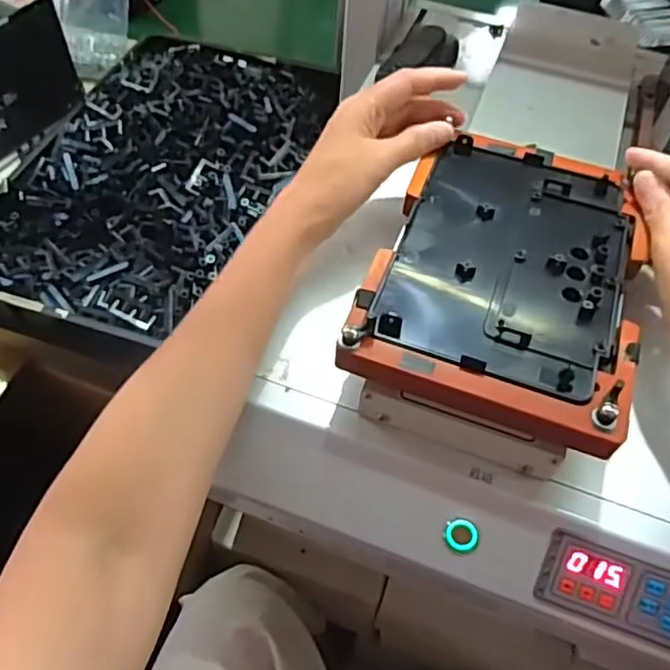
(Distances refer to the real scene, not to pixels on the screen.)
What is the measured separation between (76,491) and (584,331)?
28.6 centimetres

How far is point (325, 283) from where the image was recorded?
465 millimetres

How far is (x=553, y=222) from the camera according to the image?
16.44 inches

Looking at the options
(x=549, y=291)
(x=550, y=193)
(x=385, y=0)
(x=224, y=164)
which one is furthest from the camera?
(x=224, y=164)

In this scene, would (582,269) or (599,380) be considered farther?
(582,269)

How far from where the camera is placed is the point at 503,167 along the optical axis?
448mm

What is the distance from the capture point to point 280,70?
773 millimetres

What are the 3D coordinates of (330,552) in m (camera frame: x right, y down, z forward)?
(-0.005, 0.237, 0.683)

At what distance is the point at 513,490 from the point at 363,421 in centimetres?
9.7

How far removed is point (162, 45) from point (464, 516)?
698 mm

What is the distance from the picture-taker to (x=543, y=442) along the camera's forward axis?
1.170 ft

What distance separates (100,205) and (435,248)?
403mm

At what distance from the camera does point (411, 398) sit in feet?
1.225

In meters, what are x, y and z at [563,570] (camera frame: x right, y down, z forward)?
(0.132, 0.136, 0.365)

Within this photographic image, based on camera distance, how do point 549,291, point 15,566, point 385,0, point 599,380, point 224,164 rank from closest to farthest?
point 15,566, point 599,380, point 549,291, point 385,0, point 224,164

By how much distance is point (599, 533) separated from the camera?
1.186 ft

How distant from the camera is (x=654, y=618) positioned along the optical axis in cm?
35.5

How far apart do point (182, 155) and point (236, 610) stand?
456 millimetres

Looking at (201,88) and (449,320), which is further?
(201,88)

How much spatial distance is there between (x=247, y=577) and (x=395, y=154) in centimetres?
38.9

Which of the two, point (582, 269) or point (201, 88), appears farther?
point (201, 88)

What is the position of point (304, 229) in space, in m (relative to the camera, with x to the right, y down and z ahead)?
(-0.020, -0.068, 0.403)

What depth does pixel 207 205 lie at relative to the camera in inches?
25.90
